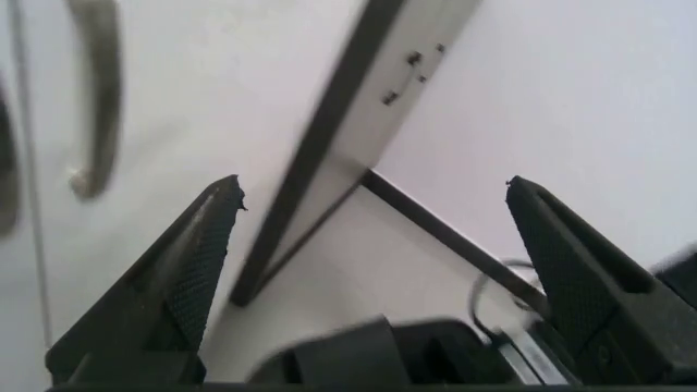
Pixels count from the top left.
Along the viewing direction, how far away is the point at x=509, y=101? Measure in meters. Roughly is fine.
Approx. 1.04 meters
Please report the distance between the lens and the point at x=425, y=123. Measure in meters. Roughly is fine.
Approx. 1.15 meters
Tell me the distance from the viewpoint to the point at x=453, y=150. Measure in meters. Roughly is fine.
Approx. 1.15 meters
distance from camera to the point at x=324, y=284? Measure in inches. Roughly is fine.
Approx. 38 inches
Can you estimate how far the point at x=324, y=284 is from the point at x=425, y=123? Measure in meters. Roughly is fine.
Approx. 0.60 meters
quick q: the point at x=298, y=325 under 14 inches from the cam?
Nope
